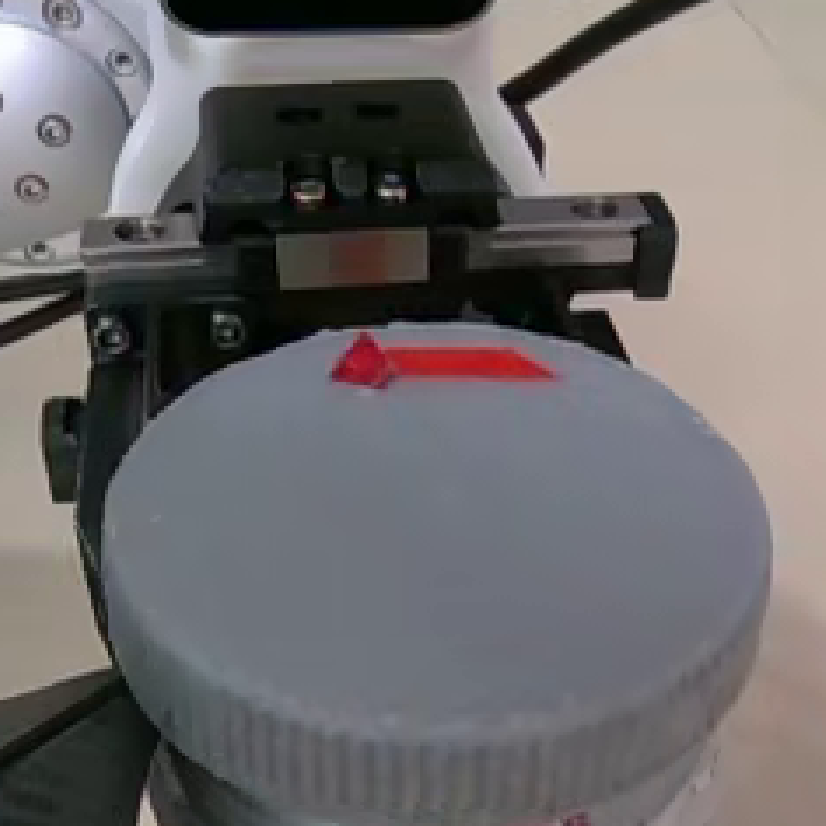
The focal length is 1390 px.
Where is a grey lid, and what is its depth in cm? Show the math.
Pixel: (411, 603)
Endpoints: (103, 577), (768, 577)
Size in the image = 768 − 103 = 665 px
Physical size ≈ 4.4 cm
Distance from the camera = focal length × physical size ÷ size in the image = 1390 × 4.4 ÷ 665 = 9.2 cm
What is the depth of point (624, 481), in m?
0.10
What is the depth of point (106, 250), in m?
0.16
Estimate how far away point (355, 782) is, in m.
0.08
